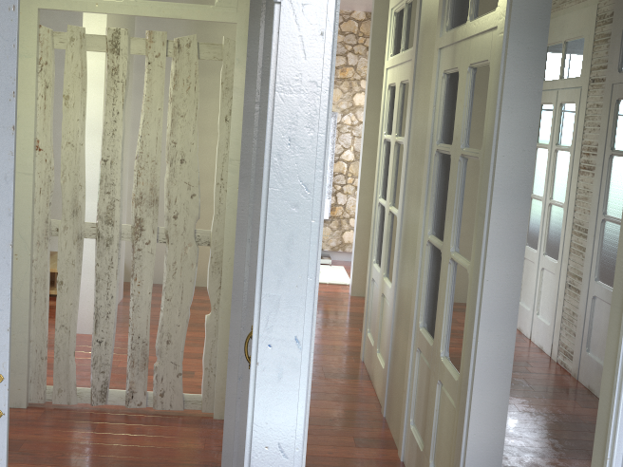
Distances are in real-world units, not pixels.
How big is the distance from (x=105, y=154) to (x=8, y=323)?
2.89 metres

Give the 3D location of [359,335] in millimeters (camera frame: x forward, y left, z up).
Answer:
(6810, -387, -825)

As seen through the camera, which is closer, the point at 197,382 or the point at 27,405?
the point at 27,405

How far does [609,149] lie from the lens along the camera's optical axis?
5733 mm

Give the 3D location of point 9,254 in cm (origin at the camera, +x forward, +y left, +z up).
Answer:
(173, 63, -4)

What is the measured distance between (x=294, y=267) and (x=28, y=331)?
3.27 meters

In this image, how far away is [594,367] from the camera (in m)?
5.74

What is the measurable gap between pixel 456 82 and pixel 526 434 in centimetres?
211

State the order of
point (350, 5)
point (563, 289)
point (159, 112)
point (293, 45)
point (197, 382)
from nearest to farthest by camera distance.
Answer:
point (293, 45)
point (159, 112)
point (197, 382)
point (563, 289)
point (350, 5)

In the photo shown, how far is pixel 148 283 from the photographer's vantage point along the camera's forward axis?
4.64 m

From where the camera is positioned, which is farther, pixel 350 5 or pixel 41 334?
pixel 350 5

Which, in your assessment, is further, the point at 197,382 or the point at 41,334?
the point at 197,382

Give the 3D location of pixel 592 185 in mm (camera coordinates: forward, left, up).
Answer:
(5999, -1985, 340)

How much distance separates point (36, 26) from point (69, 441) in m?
2.16

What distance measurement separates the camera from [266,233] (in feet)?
5.72

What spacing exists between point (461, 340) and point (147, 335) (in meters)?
3.10

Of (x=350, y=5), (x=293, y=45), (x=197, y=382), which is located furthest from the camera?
(x=350, y=5)

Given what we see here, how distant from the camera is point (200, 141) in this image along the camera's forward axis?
316 inches

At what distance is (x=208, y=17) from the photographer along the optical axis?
174 inches

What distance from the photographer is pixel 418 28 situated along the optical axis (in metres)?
4.67

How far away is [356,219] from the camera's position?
8.25 m

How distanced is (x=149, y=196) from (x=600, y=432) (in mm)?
3117

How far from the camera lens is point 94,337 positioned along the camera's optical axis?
467cm
